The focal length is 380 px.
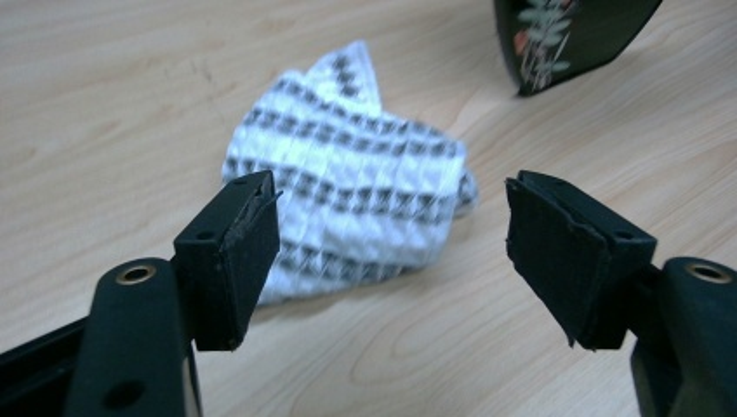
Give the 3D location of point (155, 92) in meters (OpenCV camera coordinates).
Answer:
(-0.155, -0.085, 0.273)

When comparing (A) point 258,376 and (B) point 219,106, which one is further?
(B) point 219,106

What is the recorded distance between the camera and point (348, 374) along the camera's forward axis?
0.165 m

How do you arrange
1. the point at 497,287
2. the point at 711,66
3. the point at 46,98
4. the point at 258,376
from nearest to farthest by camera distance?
the point at 258,376
the point at 497,287
the point at 46,98
the point at 711,66

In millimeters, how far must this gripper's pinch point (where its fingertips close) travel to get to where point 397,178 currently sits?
76

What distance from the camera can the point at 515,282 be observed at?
0.193 m

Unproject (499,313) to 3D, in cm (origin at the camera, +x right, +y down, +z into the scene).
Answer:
(6.4, 5.1, 18.3)

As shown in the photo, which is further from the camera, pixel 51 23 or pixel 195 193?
pixel 51 23

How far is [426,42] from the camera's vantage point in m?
0.324

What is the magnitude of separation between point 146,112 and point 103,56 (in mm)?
87

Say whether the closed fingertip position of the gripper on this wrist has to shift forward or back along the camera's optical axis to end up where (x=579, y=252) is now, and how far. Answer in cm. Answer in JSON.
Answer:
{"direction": "back", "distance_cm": 3.1}

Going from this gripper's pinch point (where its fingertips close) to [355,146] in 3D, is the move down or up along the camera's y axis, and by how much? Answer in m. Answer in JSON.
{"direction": "up", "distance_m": 0.028}

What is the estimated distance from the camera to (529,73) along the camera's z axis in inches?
10.44

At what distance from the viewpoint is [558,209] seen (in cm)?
8.2

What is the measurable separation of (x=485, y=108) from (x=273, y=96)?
0.151m

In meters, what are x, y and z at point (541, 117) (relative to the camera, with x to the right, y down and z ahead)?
(0.124, -0.066, 0.270)

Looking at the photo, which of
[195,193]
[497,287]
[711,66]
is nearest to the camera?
[497,287]

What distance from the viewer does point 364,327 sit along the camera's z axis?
17.7 cm

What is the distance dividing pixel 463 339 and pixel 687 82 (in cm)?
29.5

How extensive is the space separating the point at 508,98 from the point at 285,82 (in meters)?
0.164

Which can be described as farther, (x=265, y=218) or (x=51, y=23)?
(x=51, y=23)

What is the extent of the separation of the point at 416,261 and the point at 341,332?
0.159 ft

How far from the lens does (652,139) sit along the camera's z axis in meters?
0.260

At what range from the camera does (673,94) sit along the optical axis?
29.1 centimetres

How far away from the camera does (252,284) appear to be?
0.088 meters

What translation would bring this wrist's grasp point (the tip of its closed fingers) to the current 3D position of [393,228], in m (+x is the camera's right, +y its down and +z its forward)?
(0.007, 0.014, 0.069)

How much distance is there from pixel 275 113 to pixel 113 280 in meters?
0.153
